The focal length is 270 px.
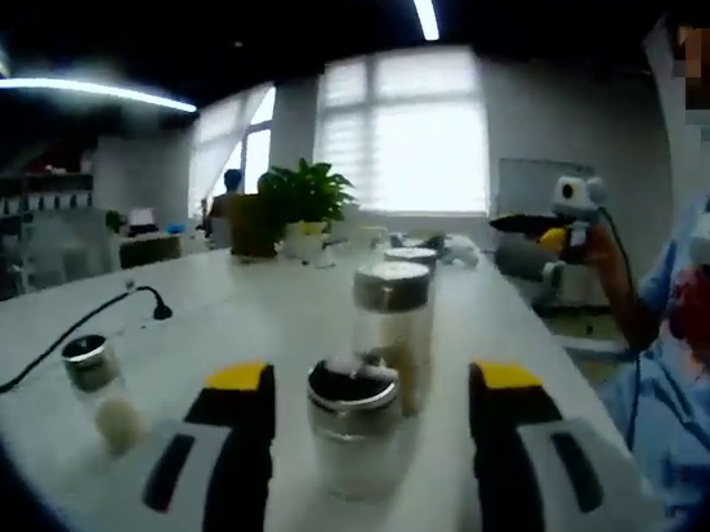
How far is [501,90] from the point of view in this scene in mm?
1839

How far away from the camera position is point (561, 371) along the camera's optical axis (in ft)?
0.692

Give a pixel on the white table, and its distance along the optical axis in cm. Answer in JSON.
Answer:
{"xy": [250, 316], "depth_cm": 42.2}

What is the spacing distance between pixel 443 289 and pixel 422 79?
2462 millimetres

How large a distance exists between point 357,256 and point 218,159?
10.852 ft

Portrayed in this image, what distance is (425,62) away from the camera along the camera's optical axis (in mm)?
2042

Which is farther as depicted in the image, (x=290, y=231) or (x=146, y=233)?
(x=146, y=233)

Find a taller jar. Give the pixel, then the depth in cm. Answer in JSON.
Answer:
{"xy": [392, 329], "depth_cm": 17.7}

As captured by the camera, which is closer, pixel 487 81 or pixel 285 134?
pixel 487 81

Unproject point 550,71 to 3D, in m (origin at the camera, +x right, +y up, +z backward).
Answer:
(1.893, 1.877, -1.564)

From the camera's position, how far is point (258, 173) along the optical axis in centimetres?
303.2

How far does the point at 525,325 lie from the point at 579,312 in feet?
8.532

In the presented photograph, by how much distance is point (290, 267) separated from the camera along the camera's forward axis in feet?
2.677

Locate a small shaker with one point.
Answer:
[98,393]

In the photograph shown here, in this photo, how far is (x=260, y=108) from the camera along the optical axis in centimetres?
285.5

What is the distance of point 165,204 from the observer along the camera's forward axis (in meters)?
3.796

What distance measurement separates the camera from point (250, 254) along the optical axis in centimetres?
104.4

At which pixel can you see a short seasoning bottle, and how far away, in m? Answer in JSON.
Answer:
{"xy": [353, 438], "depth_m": 0.106}

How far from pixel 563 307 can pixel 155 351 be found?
290.9 centimetres

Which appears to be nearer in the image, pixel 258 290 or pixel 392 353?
pixel 392 353

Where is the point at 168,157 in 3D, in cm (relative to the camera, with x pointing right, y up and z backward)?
(-337.1, 182.6, -364.6)
